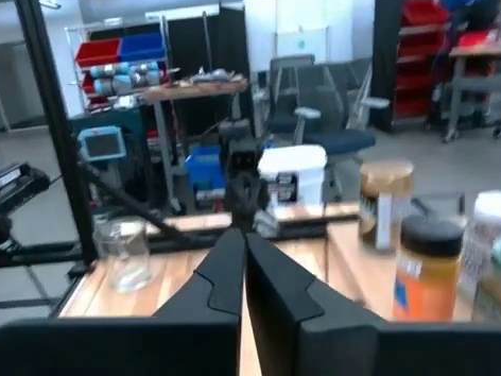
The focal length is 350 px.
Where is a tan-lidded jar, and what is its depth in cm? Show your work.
Location: (385, 174)
Edges: (385, 251), (387, 161)
Size in pixels = sqrt((387 - 385)**2 + (251 - 161)**2) = 90 px
True size ~ 11.3 cm
Distance from the camera = focal length * true size / size in pixels = 350 * 11.3 / 90 = 43.9 cm
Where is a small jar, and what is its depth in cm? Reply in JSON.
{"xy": [428, 255], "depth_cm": 26.9}
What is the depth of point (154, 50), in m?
4.367
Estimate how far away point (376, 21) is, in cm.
422.0
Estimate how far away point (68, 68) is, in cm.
473.6
